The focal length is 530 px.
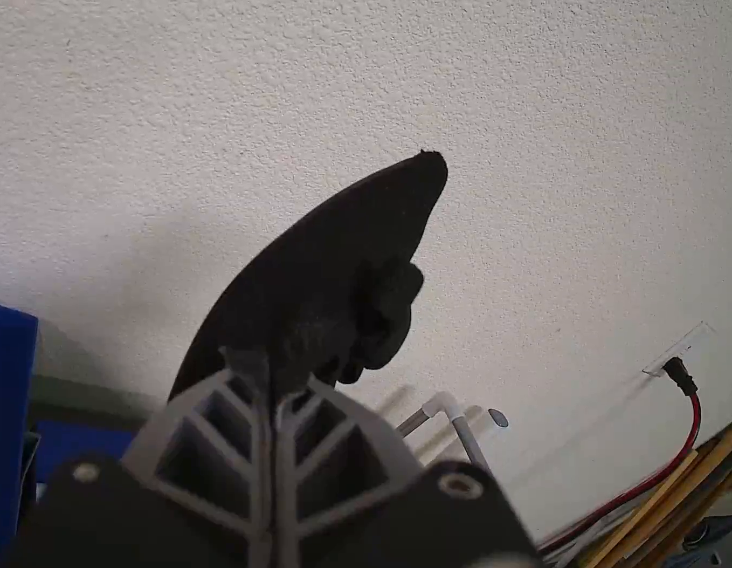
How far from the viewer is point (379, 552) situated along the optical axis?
2.68 inches

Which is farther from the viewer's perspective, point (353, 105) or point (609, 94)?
point (609, 94)

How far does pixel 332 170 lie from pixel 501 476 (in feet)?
2.51

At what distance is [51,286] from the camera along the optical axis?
32.8cm

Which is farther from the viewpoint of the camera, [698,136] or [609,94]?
[698,136]

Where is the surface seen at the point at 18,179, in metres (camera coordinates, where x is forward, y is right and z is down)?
(0.265, -0.198, -0.058)

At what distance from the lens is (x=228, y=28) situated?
25.3 cm

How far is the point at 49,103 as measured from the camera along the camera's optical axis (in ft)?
0.80

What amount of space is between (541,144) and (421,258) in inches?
4.98

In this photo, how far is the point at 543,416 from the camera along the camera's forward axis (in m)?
0.80

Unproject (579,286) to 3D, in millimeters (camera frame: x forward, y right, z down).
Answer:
(566, 222, 3)

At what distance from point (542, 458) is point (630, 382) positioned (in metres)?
0.21

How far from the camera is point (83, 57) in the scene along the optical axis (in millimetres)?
234

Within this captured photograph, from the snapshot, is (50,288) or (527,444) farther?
(527,444)

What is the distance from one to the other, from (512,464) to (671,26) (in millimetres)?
731

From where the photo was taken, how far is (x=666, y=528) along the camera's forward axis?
5.175ft

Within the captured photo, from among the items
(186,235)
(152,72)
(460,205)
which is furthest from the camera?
(460,205)

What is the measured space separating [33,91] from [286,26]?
13.9 centimetres

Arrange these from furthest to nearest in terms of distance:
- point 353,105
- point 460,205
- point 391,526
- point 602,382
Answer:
point 602,382, point 460,205, point 353,105, point 391,526

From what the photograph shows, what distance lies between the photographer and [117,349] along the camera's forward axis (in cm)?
39.5

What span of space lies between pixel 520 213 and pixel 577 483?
0.93m

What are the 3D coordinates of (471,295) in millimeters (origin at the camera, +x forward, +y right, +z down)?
(509, 101, 12)

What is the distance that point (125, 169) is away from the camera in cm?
28.7
